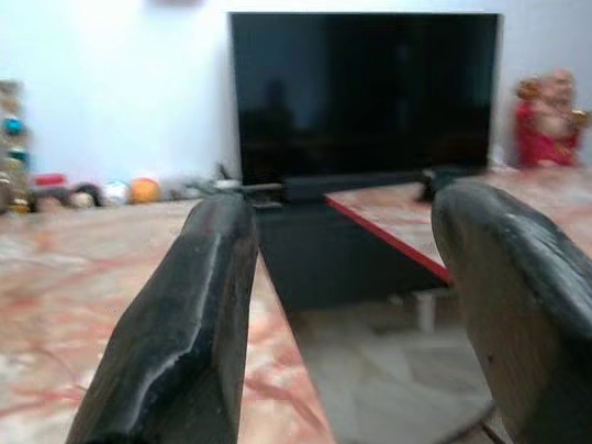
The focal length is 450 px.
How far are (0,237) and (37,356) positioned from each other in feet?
1.678

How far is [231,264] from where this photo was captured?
6.9 cm

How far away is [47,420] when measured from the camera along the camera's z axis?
33.5 cm

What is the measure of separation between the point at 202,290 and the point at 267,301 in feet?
1.518

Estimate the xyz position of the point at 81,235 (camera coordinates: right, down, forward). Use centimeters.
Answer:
(-40.1, 2.6, 80.8)

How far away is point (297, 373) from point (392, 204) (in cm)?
60.0

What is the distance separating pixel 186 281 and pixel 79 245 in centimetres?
77.7

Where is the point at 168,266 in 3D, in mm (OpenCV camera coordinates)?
(-20, 7, 68)

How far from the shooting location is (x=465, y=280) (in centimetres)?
8.9

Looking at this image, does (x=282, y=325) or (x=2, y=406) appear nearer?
(x=2, y=406)

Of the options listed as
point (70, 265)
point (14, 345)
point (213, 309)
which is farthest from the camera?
point (70, 265)

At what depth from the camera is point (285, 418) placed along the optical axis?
0.334 m

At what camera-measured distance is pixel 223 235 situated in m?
0.075

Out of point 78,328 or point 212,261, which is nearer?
point 212,261

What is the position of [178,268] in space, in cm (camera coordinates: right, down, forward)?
(-1.8, 0.7, 6.5)

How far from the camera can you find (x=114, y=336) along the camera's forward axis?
6.6 centimetres

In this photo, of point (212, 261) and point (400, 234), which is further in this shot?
point (400, 234)

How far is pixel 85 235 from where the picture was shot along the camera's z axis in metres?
0.807

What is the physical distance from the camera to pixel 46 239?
31.56 inches

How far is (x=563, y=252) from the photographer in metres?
0.069

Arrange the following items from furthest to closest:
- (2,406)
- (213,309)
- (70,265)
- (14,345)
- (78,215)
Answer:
1. (78,215)
2. (70,265)
3. (14,345)
4. (2,406)
5. (213,309)

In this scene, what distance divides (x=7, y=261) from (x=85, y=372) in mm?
408

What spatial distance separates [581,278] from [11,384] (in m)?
0.449
